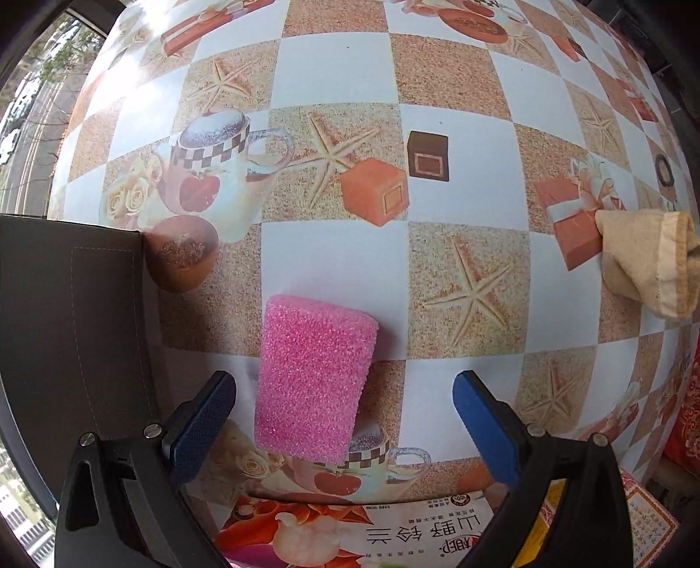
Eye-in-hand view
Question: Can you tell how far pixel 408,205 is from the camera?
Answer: 11.1 cm

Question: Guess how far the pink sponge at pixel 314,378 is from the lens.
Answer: 10.1 cm

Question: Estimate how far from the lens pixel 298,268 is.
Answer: 11.7 cm

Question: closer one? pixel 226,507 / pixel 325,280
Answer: pixel 325,280

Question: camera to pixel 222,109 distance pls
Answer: 11.0 cm

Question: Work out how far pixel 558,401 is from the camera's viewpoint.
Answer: 11.6 cm

